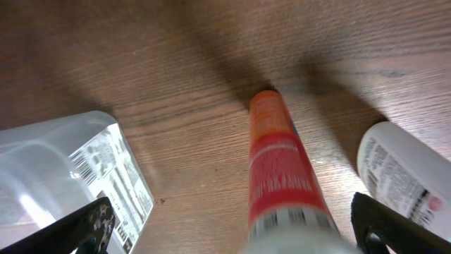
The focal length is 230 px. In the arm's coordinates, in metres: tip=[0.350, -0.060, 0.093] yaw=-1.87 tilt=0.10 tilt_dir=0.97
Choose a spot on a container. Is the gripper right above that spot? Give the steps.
Container: at (69, 165)
Going straight down, the gripper lands at: (236, 121)
Error right in the image ≈ -0.092 m
Error up in the image ≈ -0.003 m
Image right, in the arm's axes = (cos(yaw), sin(yaw)) = (cos(-1.87), sin(-1.87)) = (-0.295, -0.956)
Image up, in the arm's axes = (-sin(yaw), cos(yaw)) = (0.956, -0.295)
Move = error right × image right + error up × image up = -0.092 × (-0.295, -0.956) + (-0.003) × (0.956, -0.295) = (0.024, 0.089) m
Goal = tip + move = (0.350, -0.060) + (0.024, 0.089) = (0.374, 0.029) m
Length of the move = √(0.024² + 0.089²) = 0.092 m
Lined up (within 0.02 m)? 0.092 ≥ 0.02, so no
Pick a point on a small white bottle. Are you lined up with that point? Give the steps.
Small white bottle: at (404, 171)
Going straight down, the gripper lands at: (236, 121)
Error right in the image ≈ 0.101 m
Error up in the image ≈ -0.006 m
Image right, in the arm's axes = (cos(yaw), sin(yaw)) = (cos(-1.87), sin(-1.87)) = (-0.295, -0.956)
Image up, in the arm's axes = (-sin(yaw), cos(yaw)) = (0.956, -0.295)
Move = error right × image right + error up × image up = 0.101 × (-0.295, -0.956) + (-0.006) × (0.956, -0.295) = (-0.036, -0.095) m
Goal = tip + move = (0.350, -0.060) + (-0.036, -0.095) = (0.314, -0.155) m
Length of the move = √((-0.036)² + (-0.095)²) = 0.102 m
Lined up (within 0.02 m)? 0.102 ≥ 0.02, so no
